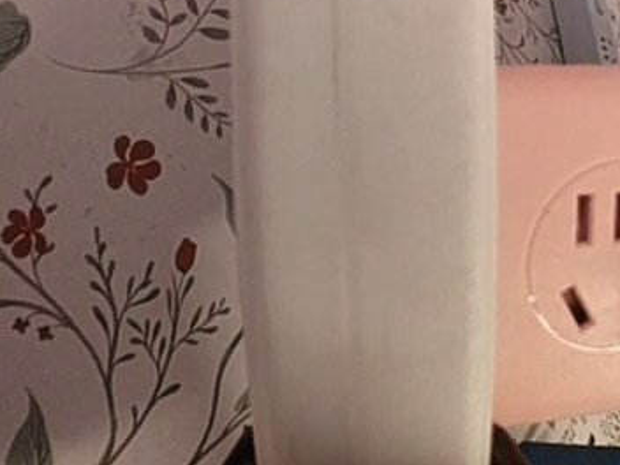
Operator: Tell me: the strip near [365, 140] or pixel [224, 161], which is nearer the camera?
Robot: The strip near [365, 140].
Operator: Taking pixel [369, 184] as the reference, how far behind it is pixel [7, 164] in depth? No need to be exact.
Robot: Roughly 7 cm.
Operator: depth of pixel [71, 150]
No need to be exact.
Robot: Roughly 15 cm.
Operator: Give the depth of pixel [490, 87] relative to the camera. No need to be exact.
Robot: Roughly 6 cm.
